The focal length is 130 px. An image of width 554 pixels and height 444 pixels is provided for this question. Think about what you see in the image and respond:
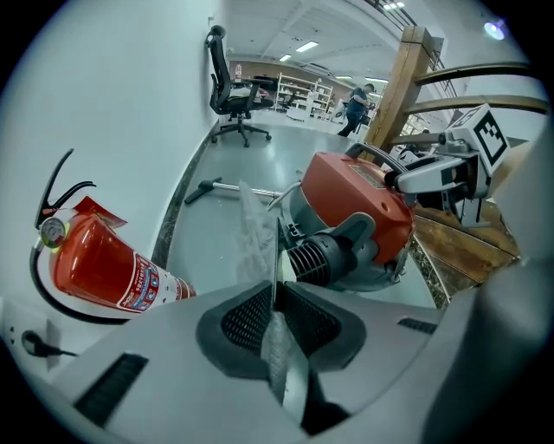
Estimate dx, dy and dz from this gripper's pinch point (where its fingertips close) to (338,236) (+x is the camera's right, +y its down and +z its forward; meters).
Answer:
(0.061, -0.035, 0.027)

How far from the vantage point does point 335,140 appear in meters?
2.099

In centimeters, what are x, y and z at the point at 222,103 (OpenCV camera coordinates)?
(-47.7, -102.6, 86.9)

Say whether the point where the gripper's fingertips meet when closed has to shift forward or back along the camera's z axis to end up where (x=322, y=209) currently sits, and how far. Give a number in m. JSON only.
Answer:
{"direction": "forward", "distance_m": 0.065}

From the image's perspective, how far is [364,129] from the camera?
2.255 meters

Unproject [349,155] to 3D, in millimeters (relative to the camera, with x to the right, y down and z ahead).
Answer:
(134, -120, 210)

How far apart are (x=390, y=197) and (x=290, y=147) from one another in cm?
145.2

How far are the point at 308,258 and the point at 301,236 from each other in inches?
3.51

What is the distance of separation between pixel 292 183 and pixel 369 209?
821mm

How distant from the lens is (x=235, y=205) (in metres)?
0.666

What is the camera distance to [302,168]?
107.7cm

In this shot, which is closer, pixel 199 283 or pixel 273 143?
pixel 199 283

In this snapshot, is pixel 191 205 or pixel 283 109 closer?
pixel 191 205

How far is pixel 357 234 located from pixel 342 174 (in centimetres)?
7.5

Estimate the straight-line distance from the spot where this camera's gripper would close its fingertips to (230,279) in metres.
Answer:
0.408

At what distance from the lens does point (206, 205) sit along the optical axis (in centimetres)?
63.2

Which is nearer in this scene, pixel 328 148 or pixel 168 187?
pixel 168 187

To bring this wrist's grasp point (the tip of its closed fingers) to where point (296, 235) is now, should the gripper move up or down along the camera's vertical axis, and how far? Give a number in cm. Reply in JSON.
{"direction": "up", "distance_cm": 2.9}

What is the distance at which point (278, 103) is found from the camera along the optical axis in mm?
4710

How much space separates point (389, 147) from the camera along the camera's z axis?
2.138 ft

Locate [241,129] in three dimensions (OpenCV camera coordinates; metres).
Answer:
(-0.392, -0.986, 1.226)

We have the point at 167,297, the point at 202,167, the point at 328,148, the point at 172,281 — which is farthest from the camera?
the point at 328,148

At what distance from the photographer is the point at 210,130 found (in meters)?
1.247

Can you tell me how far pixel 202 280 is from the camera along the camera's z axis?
41.6 cm

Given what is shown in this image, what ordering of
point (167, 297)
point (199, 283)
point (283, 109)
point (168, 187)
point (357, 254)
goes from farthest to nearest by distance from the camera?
1. point (283, 109)
2. point (168, 187)
3. point (199, 283)
4. point (167, 297)
5. point (357, 254)

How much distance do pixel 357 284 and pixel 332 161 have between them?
0.193m

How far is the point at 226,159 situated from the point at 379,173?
1096mm
